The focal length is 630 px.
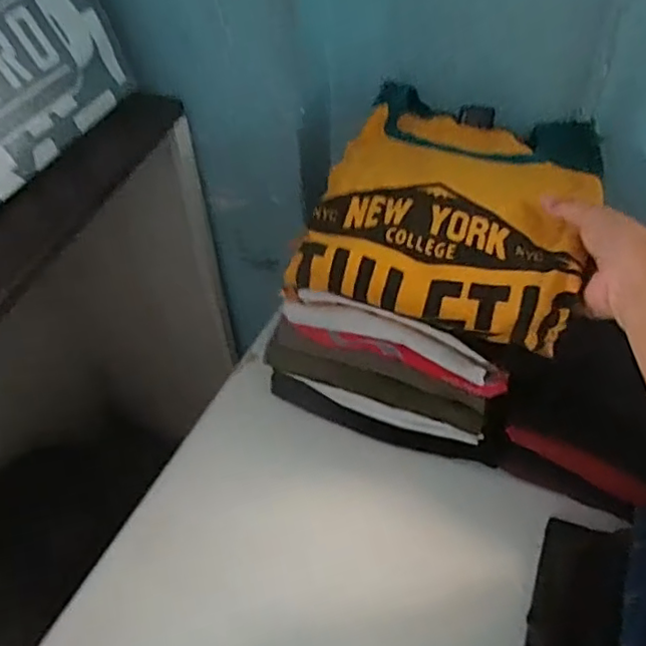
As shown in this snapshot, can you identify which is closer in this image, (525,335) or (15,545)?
(525,335)

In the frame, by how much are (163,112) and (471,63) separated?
1.002 ft

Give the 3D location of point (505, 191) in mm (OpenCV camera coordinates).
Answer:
(142, -103, 490)

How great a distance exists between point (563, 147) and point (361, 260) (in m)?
0.244

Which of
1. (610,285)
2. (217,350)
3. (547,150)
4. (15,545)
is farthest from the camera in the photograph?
(15,545)

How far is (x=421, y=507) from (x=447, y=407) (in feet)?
0.330

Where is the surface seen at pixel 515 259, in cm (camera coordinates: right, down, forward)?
(13.7, -4.6, 44.8)

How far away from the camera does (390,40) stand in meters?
0.608

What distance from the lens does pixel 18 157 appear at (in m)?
0.534

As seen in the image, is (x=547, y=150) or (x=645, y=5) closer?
(x=645, y=5)

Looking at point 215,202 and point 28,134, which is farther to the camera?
point 215,202

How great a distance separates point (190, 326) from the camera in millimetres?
898

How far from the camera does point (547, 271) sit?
1.419 ft

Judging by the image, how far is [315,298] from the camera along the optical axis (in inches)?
21.33

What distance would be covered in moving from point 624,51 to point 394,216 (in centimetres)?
24.5

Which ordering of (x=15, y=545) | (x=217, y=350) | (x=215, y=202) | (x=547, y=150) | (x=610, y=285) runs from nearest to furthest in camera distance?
(x=610, y=285) < (x=547, y=150) < (x=215, y=202) < (x=217, y=350) < (x=15, y=545)

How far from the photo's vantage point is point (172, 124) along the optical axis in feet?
2.069

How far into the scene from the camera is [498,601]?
53.4 centimetres

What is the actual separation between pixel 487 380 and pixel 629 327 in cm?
17.0

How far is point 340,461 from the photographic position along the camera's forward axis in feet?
2.019

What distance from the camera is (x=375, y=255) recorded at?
1.498 ft

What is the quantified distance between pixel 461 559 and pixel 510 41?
463 millimetres

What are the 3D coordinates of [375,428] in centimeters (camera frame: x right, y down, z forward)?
(5.2, 10.5, 62.1)
